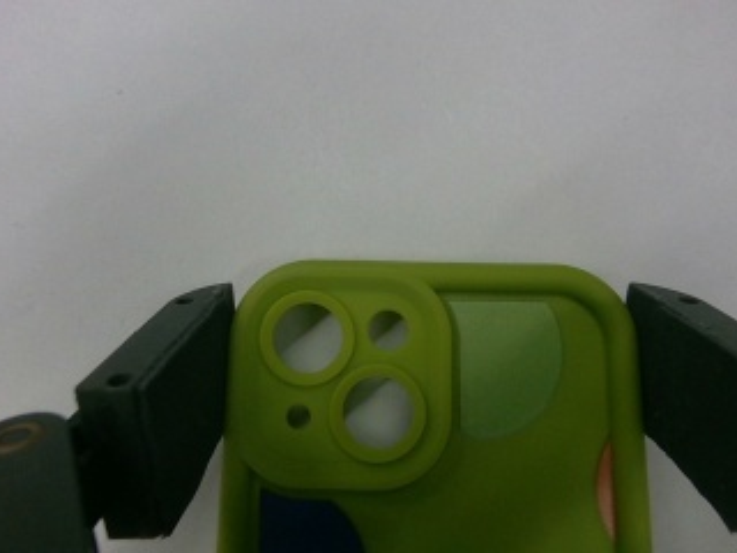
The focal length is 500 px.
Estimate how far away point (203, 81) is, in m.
0.119
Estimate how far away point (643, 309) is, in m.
0.084
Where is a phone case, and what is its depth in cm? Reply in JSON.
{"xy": [431, 427], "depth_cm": 7.9}
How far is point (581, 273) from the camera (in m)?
0.084
